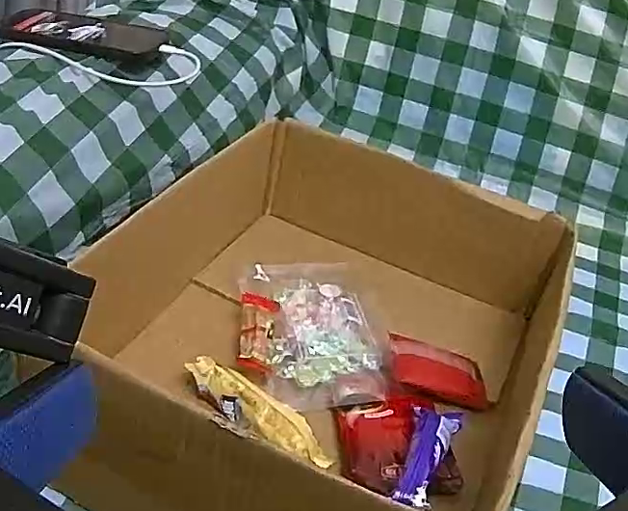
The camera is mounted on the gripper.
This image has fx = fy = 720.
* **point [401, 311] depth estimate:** 59 cm.
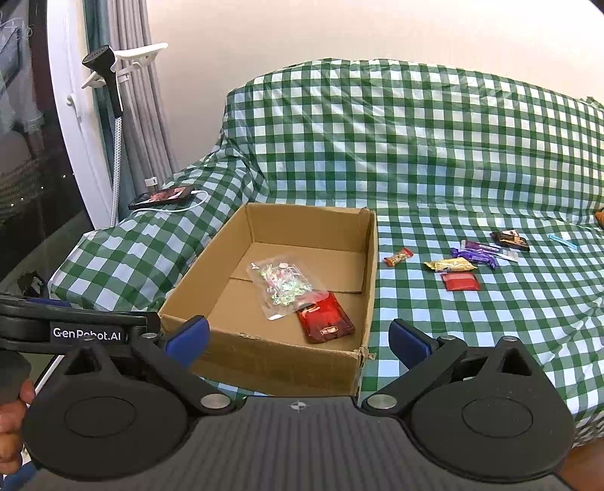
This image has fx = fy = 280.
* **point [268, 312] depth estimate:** 46 cm.
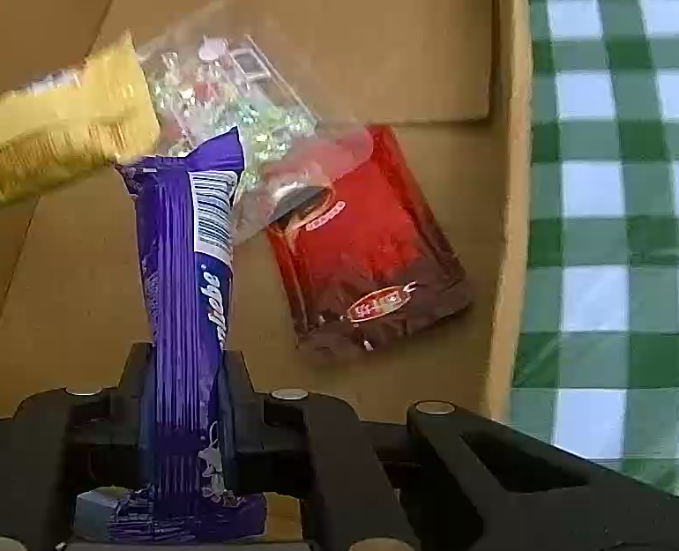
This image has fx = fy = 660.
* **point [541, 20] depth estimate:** 36 cm.
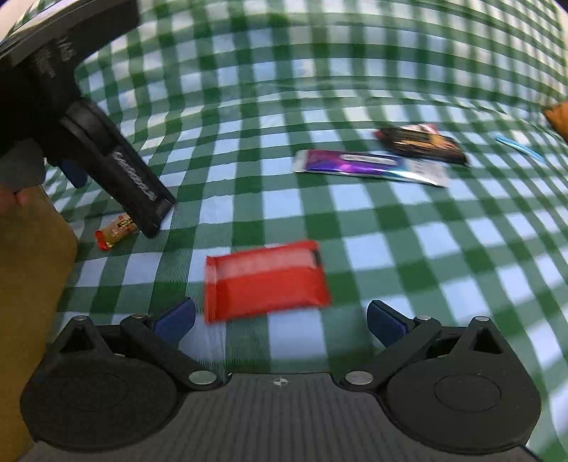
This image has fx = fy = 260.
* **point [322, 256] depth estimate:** 18 cm.
